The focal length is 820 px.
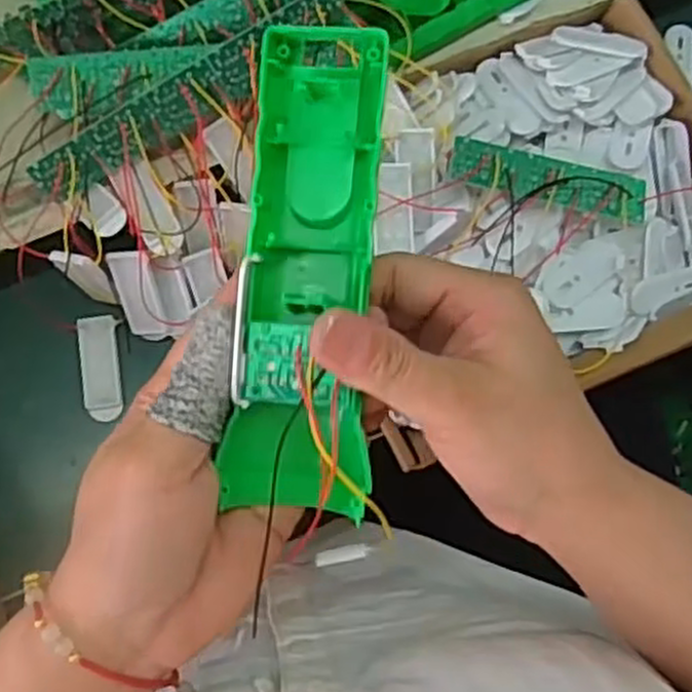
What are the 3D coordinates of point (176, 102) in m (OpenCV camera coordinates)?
(-0.082, -0.117, 0.395)

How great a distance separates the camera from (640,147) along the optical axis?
0.427m

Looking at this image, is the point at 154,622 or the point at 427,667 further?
the point at 427,667

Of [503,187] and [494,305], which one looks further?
[503,187]

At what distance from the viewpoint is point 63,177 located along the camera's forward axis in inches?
15.85

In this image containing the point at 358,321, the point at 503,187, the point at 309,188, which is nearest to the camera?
the point at 358,321

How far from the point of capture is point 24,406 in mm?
459

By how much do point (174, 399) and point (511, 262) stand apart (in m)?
0.211

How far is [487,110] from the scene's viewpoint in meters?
0.425

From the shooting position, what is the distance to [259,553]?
0.287 meters

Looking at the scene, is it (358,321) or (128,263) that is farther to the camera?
(128,263)

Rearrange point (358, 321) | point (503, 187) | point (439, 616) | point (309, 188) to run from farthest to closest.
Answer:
1. point (503, 187)
2. point (439, 616)
3. point (309, 188)
4. point (358, 321)

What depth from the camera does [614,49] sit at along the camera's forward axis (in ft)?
1.381

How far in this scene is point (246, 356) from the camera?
0.272m

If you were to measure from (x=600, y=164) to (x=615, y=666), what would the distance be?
0.257m

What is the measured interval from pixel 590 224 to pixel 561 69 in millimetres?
81

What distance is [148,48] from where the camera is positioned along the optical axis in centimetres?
40.8

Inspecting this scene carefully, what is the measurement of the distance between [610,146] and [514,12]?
0.085 m

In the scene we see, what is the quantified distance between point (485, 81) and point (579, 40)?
0.172 ft

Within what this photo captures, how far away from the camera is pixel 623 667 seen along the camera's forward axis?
28.5 centimetres

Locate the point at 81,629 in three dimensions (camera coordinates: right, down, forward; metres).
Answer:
(-0.082, 0.088, 0.252)

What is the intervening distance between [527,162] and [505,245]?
45 mm

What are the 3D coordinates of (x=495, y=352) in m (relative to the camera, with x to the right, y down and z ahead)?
(0.048, 0.002, 0.265)
